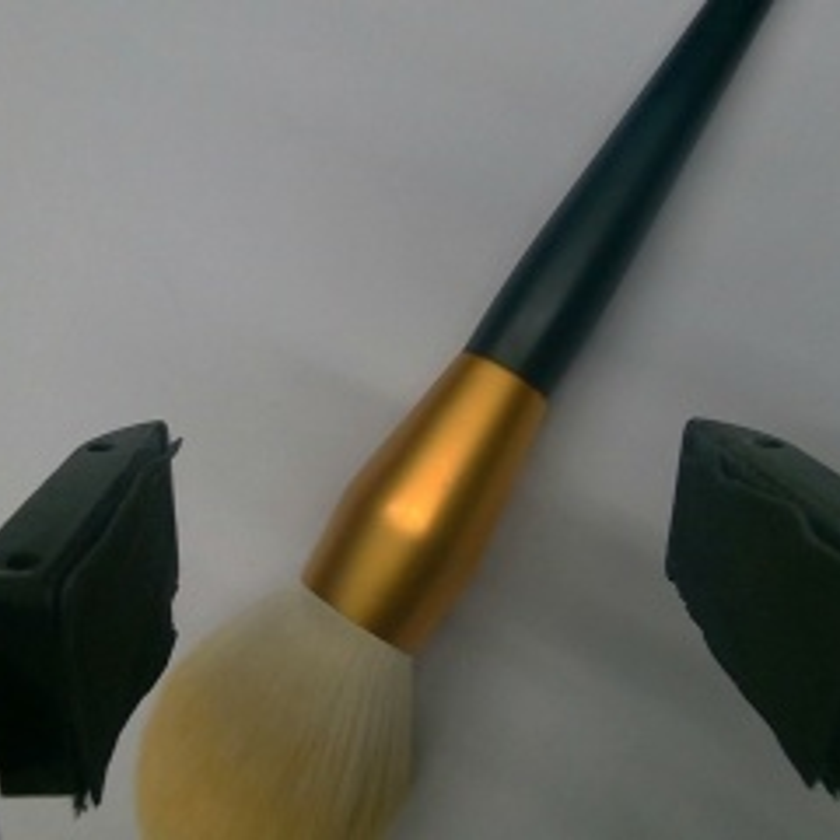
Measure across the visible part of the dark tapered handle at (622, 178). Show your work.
True size ≈ 1.4 cm
Opposite edges: (595, 161), (660, 203)
Apparent size = √((660 - 595)² + (203 - 161)²) = 77 px
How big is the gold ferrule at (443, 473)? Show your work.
True size ≈ 4.9 cm
Opposite edges: (355, 622), (506, 370)
Apparent size = √((506 - 355)² + (622 - 370)²) = 294 px
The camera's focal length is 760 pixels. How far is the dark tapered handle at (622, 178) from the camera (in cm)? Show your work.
Depth = focal length · true size / apparent size = 760 · 1.4 / 77 = 13.8 cm
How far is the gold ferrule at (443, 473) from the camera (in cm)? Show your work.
Depth = focal length · true size / apparent size = 760 · 4.9 / 294 = 12.7 cm
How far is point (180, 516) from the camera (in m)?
0.156
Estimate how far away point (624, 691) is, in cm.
12.9
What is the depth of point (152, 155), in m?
0.173
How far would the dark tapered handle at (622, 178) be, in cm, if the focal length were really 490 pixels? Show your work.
Depth = focal length · true size / apparent size = 490 · 1.4 / 77 = 8.9 cm
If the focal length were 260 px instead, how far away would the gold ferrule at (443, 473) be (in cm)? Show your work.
Depth = focal length · true size / apparent size = 260 · 4.9 / 294 = 4.3 cm
